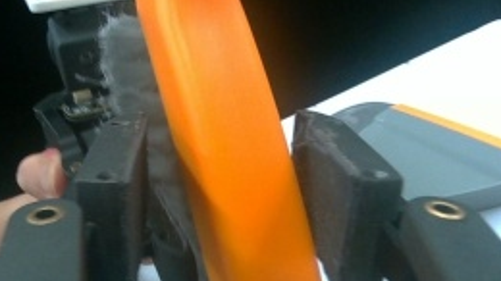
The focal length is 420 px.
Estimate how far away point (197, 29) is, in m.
0.086
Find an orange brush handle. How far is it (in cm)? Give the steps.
Position in the image: (212, 77)
Edges: (183, 164), (284, 138)
Size in pixels = √((284 - 183)² + (164 - 138)²) = 104 px
Actual size ≈ 2.2 cm
Depth = focal length × actual size / size in pixels = 420 × 2.2 / 104 = 8.9 cm
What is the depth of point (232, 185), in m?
0.086
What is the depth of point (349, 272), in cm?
7.9
